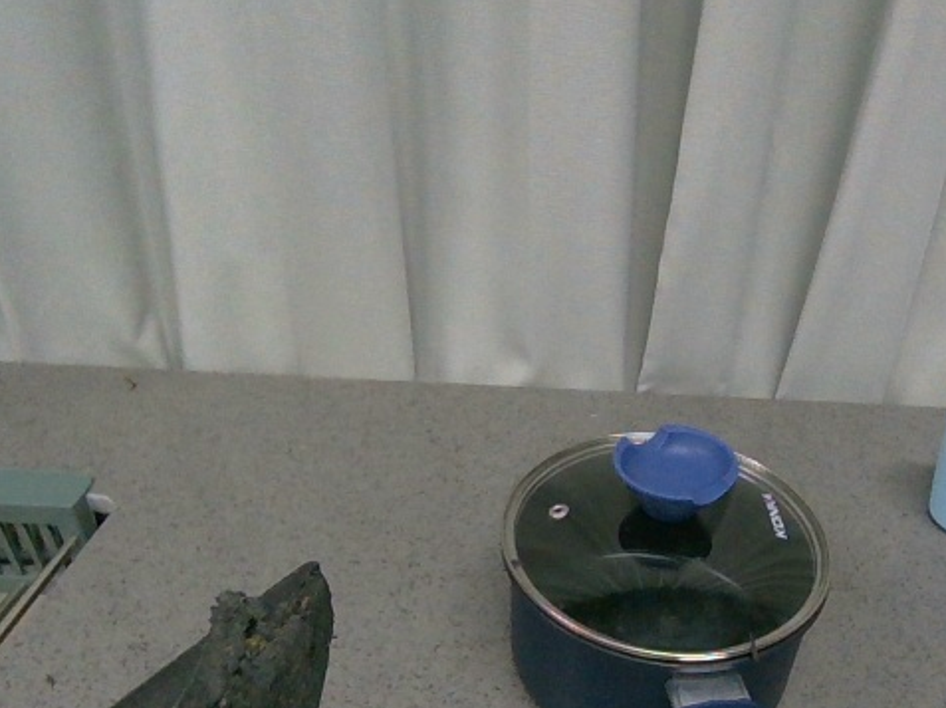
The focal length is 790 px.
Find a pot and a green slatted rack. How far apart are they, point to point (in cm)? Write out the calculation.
Pot: pixel (623, 667), depth ≈ 34.7 cm
Green slatted rack: pixel (10, 528), depth ≈ 55.1 cm
Gap across the image ≈ 42.2 cm
Depth gap = 55.1 − 34.7 = 20.4 cm
Distance = √(gap across the image² + depth gap²) = √(42.2² + 20.4²) = 46.9 cm
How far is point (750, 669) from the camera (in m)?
0.355
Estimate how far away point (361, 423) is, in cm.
64.2
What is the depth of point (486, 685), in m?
0.429
